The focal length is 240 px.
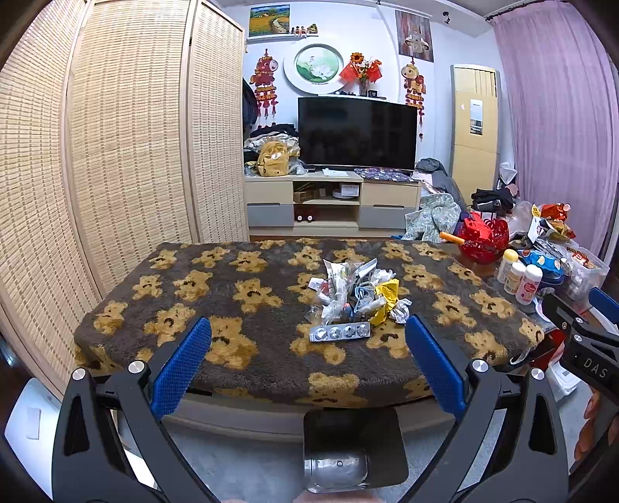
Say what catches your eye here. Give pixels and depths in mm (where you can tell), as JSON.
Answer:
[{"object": "TV stand", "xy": [329, 204], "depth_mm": 1807}, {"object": "silver blister strip", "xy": [339, 331], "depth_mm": 406}, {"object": "yellow foil scrap", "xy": [390, 298]}, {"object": "dark bear-print cover", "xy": [231, 309], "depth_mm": 480}, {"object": "woven folding screen", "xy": [96, 154]}]

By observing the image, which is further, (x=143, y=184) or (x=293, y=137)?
(x=293, y=137)

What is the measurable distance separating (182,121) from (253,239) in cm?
123.6

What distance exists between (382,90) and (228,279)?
86.22 inches

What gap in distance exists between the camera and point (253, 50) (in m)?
1.646

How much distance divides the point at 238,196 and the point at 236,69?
0.728 m

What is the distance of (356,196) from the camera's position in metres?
1.789

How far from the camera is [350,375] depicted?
339mm

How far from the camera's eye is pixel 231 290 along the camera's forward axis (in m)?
0.542

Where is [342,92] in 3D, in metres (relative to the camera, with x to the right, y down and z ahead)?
(0.303, -1.458, 1.856)

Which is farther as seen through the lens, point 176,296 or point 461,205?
point 461,205

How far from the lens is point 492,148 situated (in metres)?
1.467

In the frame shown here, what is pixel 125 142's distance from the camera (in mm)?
556

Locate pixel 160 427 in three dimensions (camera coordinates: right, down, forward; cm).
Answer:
(-4.3, 5.2, 4.4)

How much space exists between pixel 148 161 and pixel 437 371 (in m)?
0.931

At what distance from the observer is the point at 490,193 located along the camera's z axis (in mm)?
1501

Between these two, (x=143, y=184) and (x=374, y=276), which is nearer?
(x=374, y=276)

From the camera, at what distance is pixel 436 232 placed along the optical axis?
162.6 cm
